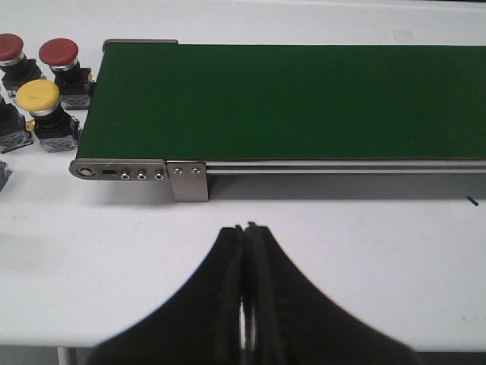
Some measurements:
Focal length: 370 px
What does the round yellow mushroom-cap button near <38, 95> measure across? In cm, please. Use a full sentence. The true width of the round yellow mushroom-cap button near <38, 95> is 3.7 centimetres.
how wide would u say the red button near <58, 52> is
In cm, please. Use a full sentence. Edge to edge, the red button near <58, 52> spans 3.7 centimetres.
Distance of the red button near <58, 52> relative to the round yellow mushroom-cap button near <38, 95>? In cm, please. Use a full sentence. The actual distance between the round yellow mushroom-cap button near <38, 95> and the red button near <58, 52> is close to 5.8 centimetres.
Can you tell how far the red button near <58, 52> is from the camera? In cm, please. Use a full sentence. The red button near <58, 52> sits 37.7 centimetres from the camera.
